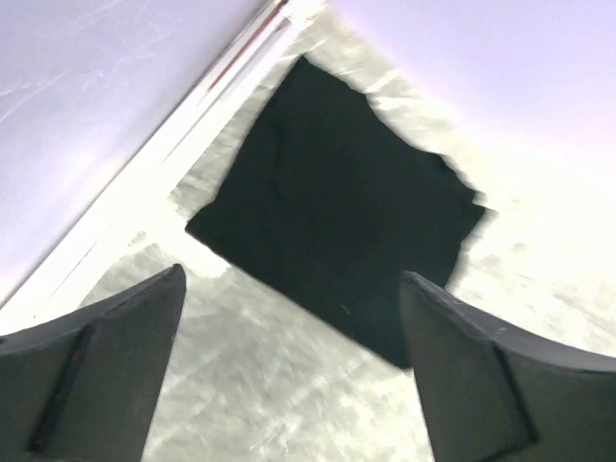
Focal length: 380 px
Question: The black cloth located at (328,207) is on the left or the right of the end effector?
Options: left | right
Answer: right

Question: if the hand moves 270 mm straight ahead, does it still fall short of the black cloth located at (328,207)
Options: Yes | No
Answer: No

